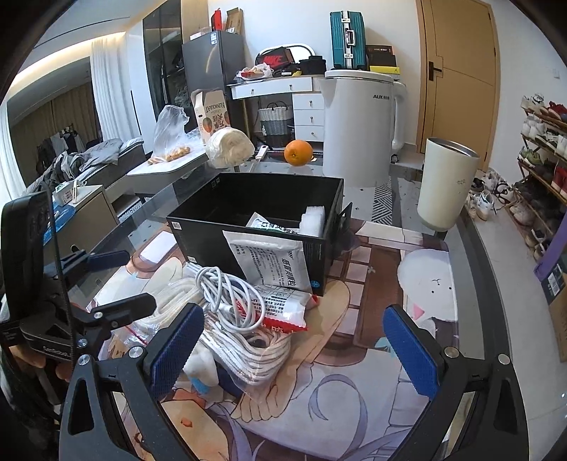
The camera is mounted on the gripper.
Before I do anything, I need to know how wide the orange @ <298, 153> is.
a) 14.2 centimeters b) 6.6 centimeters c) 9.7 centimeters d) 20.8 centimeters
b
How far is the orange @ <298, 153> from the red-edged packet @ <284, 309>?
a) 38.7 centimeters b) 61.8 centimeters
a
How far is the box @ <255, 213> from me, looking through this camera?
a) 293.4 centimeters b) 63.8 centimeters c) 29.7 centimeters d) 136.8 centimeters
c
